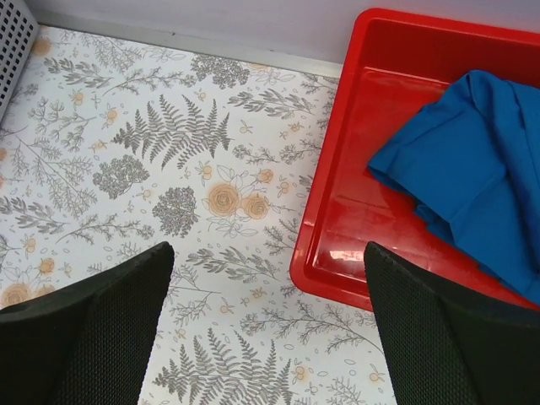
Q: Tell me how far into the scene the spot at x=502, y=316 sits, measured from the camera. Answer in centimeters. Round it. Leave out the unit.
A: 7
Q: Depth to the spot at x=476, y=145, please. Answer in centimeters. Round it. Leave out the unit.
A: 34
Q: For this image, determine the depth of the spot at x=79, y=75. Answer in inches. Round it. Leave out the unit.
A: 18
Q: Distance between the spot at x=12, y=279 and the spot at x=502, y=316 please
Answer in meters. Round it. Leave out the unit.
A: 0.51
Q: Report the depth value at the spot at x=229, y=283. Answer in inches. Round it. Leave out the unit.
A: 15
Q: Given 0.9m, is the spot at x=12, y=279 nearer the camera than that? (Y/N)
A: Y
